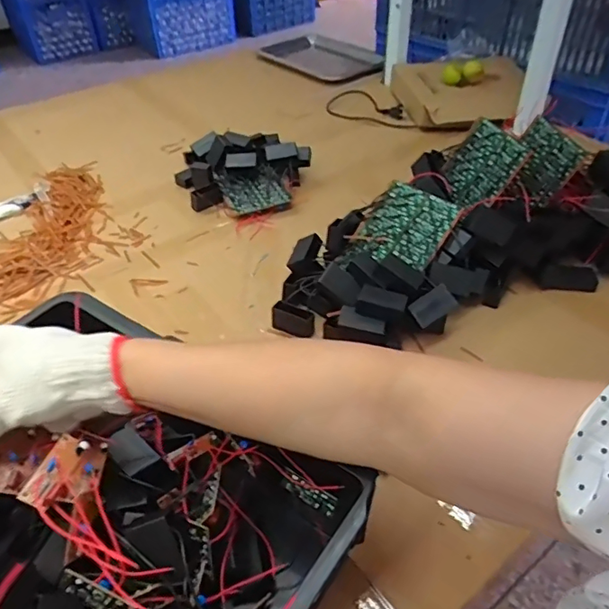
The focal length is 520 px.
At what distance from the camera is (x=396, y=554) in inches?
16.11

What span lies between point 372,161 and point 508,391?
0.84 meters

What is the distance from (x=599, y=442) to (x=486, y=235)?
388 millimetres

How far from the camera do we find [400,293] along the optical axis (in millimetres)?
547

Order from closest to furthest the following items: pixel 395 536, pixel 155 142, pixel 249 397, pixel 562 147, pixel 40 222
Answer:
pixel 249 397
pixel 395 536
pixel 562 147
pixel 40 222
pixel 155 142

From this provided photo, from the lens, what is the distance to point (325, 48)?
56.54 inches

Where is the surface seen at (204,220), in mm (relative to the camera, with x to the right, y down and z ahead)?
(-147, -124, 766)

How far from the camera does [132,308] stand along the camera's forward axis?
62.9 cm

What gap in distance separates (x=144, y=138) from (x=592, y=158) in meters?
0.77

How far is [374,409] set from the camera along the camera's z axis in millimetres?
312

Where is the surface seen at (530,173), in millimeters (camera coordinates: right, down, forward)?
(267, -155, 619)

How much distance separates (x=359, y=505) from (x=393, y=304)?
0.802 ft

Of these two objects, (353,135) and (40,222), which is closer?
(40,222)

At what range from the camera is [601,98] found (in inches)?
41.72

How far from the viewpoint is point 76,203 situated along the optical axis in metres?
0.80

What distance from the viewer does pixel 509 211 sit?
580mm

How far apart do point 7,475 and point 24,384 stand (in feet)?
0.23

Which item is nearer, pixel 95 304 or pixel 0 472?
pixel 0 472

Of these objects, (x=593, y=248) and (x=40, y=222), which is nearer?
(x=593, y=248)

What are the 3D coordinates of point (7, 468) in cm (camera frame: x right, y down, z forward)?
(-19.5, 10.8, 34.4)

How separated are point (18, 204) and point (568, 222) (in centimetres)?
77.6

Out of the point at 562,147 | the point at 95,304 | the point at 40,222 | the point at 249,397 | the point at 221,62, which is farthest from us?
the point at 221,62

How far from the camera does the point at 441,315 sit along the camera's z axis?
554mm
